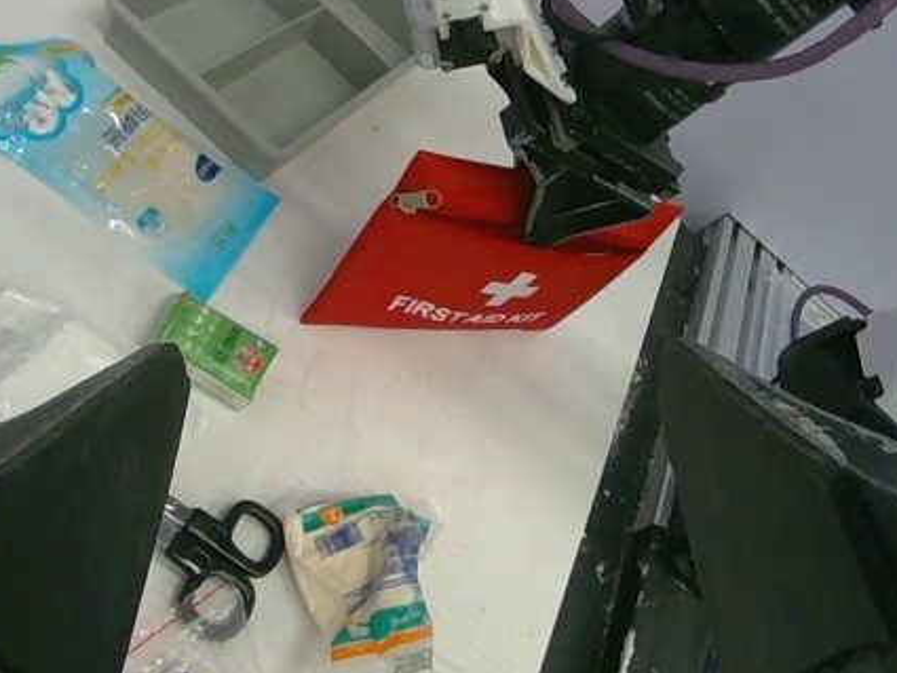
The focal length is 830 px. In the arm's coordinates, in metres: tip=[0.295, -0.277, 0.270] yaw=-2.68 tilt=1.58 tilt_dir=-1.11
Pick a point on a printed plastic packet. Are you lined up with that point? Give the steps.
Printed plastic packet: pixel (355, 549)
Going straight down, the gripper lands at: (102, 670)
Gap right in the image ≈ 0.099 m
Gap up in the image ≈ 0.059 m
Image right, in the arm's axes = (cos(yaw), sin(yaw)) = (cos(-2.68), sin(-2.68)) = (-0.895, -0.445)
Image up, in the arm's axes = (-sin(yaw), cos(yaw)) = (0.445, -0.895)
Move = gap right × image right + gap up × image up = 0.099 × (-0.895, -0.445) + 0.059 × (0.445, -0.895) = (-0.062, -0.097) m
New position = tip + move = (0.295, -0.277) + (-0.062, -0.097) = (0.233, -0.374) m
Length of the move = √((-0.062)² + (-0.097)²) = 0.115 m
Lined up (within 0.02 m)? 0.115 ≥ 0.02, so no
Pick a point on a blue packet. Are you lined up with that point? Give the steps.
Blue packet: pixel (45, 104)
Going straight down, the gripper lands at: (102, 670)
Gap right in the image ≈ -0.097 m
Gap up in the image ≈ 0.257 m
Image right, in the arm's axes = (cos(yaw), sin(yaw)) = (cos(-2.68), sin(-2.68)) = (-0.895, -0.445)
Image up, in the arm's axes = (-sin(yaw), cos(yaw)) = (0.445, -0.895)
Move = gap right × image right + gap up × image up = -0.097 × (-0.895, -0.445) + 0.257 × (0.445, -0.895) = (0.201, -0.187) m
New position = tip + move = (0.295, -0.277) + (0.201, -0.187) = (0.496, -0.464) m
Length of the move = √(0.201² + (-0.187)²) = 0.275 m
Lined up (within 0.02 m)? 0.275 ≥ 0.02, so no
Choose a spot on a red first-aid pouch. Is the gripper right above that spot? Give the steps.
Red first-aid pouch: pixel (440, 262)
Going straight down, the gripper lands at: (102, 670)
Gap right in the image ≈ 0.110 m
Gap up in the image ≈ 0.192 m
Image right, in the arm's axes = (cos(yaw), sin(yaw)) = (cos(-2.68), sin(-2.68)) = (-0.895, -0.445)
Image up, in the arm's axes = (-sin(yaw), cos(yaw)) = (0.445, -0.895)
Move = gap right × image right + gap up × image up = 0.110 × (-0.895, -0.445) + 0.192 × (0.445, -0.895) = (-0.013, -0.221) m
New position = tip + move = (0.295, -0.277) + (-0.013, -0.221) = (0.282, -0.498) m
Length of the move = √((-0.013)² + (-0.221)²) = 0.221 m
Lined up (within 0.02 m)? 0.221 ≥ 0.02, so no
